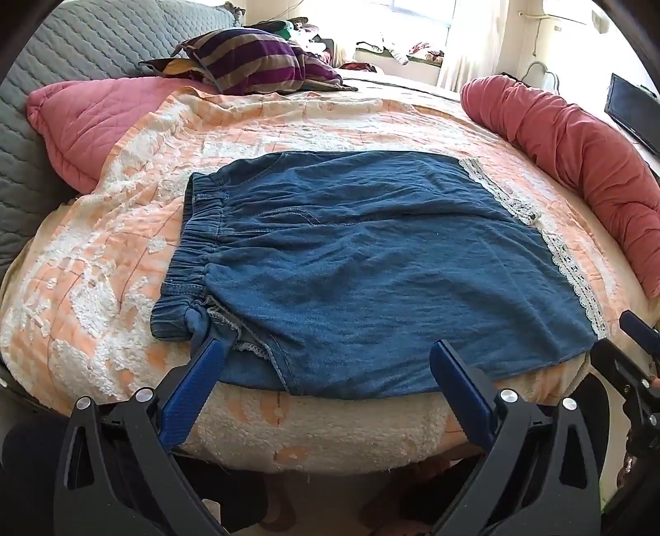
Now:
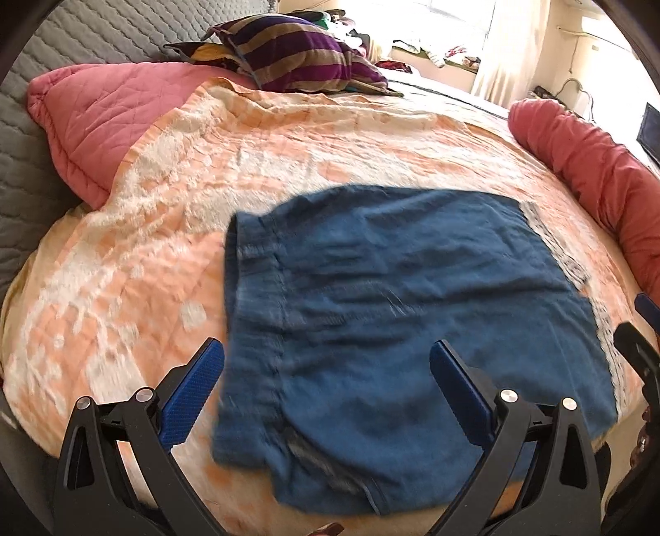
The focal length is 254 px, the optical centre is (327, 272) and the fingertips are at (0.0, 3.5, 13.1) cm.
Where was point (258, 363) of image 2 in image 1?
[193, 258]
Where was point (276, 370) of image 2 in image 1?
[206, 261]
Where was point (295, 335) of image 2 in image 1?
[226, 241]
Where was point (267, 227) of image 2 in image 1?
[215, 181]
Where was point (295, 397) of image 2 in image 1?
[218, 275]
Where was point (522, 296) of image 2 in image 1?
[447, 218]
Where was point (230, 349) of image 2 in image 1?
[176, 252]
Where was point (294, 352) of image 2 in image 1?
[223, 250]
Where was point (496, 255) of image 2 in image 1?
[417, 189]
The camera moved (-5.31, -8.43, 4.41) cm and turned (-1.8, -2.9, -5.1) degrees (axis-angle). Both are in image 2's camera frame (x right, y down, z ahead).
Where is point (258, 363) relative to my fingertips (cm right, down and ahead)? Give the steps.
In image 1: (193, 258)
Lens distortion: too large to triangulate
Depth by eye ≈ 14.8 cm
Right of the camera ≈ -4.3 cm
Down from the camera ≈ 5.8 cm
From the fingertips = (right, down, depth) - fingertips = (-4.3, 5.8, 14.8) - (0.0, 3.5, 13.1) = (-4.3, 2.3, 1.7) cm
Is that point where the fingertips would close? no
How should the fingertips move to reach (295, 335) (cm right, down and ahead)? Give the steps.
In image 1: (226, 241)
Lens distortion: small
Corrected for the turn = (226, 241) rotated by (1.8, 2.9, 5.1) degrees = (244, 225)
Parallax in y = 225 - 335 = -110 px
Pixels from centre = 225 - 272 = -47 px
Depth = (focal length · move down - pixels from centre · move ahead) / parallax = (254 · (-8.43) - (-47) · 4.41) / (-110) = (-2141.22 - (-207.27)) / (-110) = -1933.95 / (-110) = 17.6 cm
Right of the camera ≈ -2.3 cm
Down from the camera ≈ 4.5 cm
From the fingertips = (right, down, depth) - fingertips = (-2.3, 4.5, 17.6) - (0.0, 3.5, 13.1) = (-2.3, 1.0, 4.5) cm
Is that point where the fingertips would close? no
